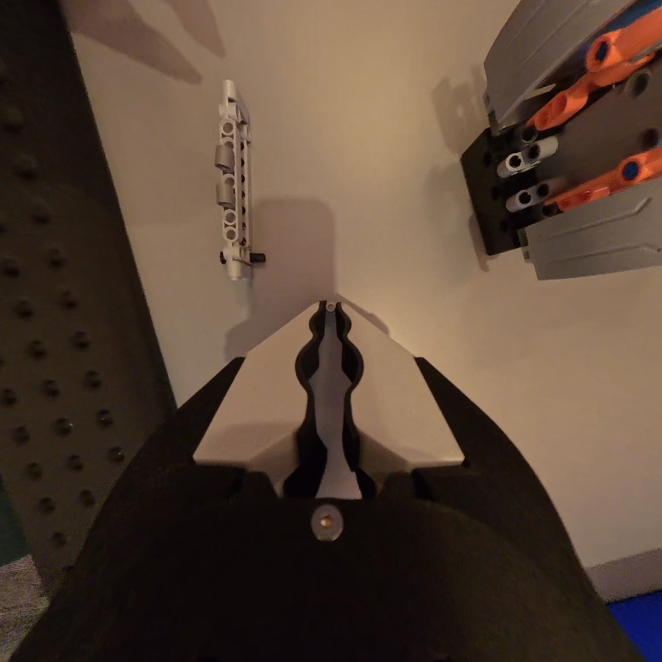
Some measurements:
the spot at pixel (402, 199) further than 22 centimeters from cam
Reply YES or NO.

NO

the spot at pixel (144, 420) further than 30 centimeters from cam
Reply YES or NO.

NO

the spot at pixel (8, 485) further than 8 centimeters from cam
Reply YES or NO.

YES

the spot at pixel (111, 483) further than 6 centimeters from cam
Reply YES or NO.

YES

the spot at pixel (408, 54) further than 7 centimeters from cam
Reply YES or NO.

YES

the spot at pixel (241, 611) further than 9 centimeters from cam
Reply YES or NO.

NO

